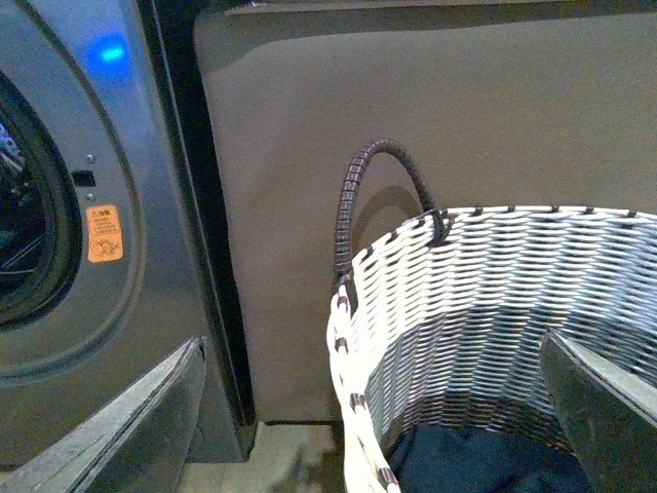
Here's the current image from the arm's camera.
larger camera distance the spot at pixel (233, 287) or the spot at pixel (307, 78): the spot at pixel (233, 287)
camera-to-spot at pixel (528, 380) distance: 51 centimetres
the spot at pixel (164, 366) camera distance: 9 centimetres
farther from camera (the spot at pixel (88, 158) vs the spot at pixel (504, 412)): the spot at pixel (504, 412)
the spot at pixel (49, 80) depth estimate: 33 centimetres
